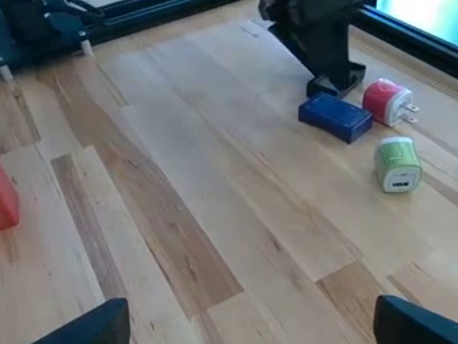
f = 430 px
Tip to tip, the blue block near (325, 112) measures about 64 millimetres.
